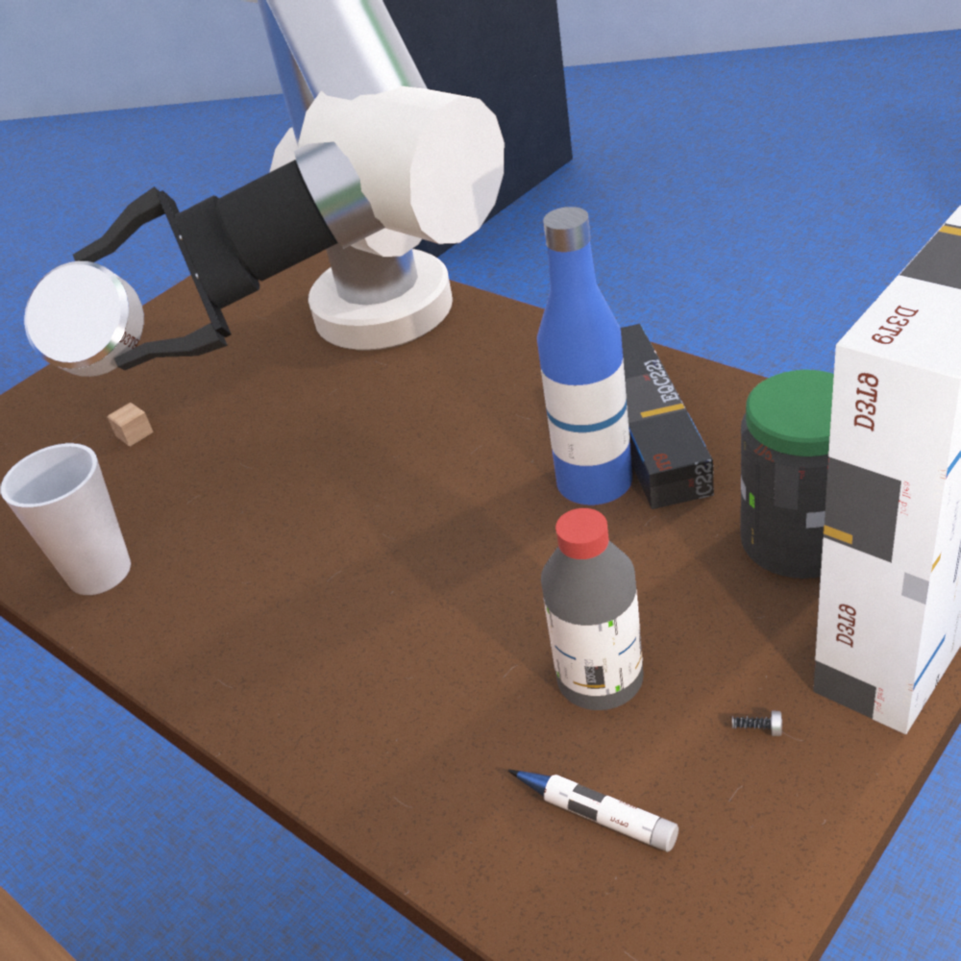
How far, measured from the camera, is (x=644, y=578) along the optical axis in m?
0.819

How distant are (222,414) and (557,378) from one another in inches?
14.83

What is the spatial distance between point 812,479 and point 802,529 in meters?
0.045

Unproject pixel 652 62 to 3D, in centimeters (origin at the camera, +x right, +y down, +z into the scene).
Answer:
(50.4, -122.0, 333.9)

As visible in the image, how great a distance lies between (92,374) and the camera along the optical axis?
2.920ft

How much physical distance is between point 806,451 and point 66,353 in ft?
1.793

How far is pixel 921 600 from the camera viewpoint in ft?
2.018

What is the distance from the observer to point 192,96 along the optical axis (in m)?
3.635

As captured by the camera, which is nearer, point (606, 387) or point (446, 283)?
point (606, 387)

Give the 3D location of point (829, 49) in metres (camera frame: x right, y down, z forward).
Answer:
(0.986, -1.217, 3.226)

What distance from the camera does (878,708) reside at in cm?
69.1

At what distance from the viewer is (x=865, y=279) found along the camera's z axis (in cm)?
233.4

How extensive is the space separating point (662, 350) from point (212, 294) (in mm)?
401

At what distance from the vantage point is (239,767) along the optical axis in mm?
745

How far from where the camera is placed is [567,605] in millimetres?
679

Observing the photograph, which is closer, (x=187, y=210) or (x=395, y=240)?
(x=187, y=210)

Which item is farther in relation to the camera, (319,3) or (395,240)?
(395,240)
